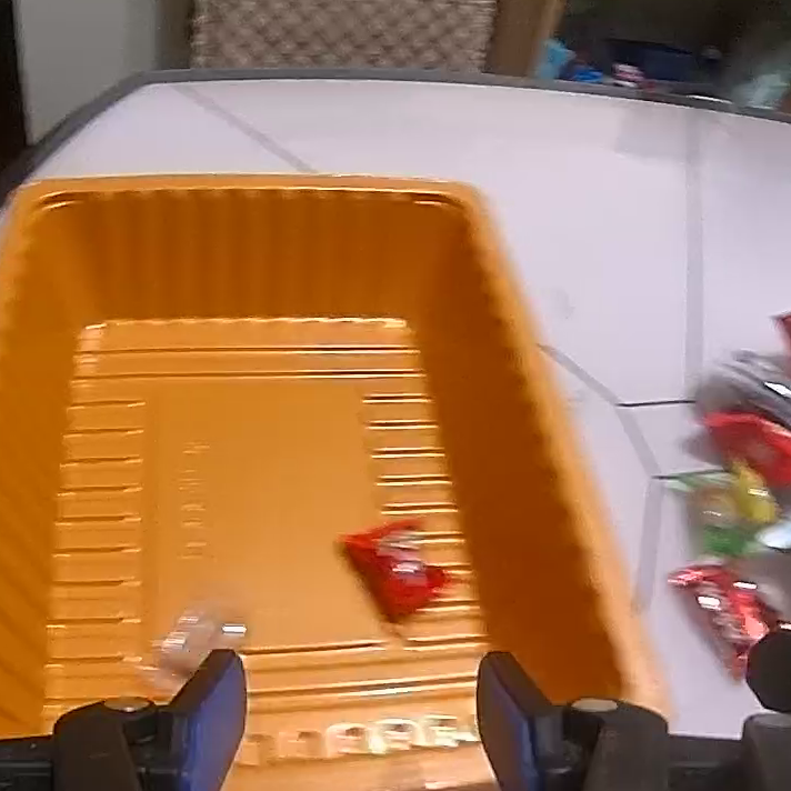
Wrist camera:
Gust hitting the orange tray @ [531, 387] on its centre-facing side: would it move left or right in the photo?
right
After the wrist spins the camera 180 degrees about its viewing axis, where does the orange tray @ [531, 387] appear, left or right?
left
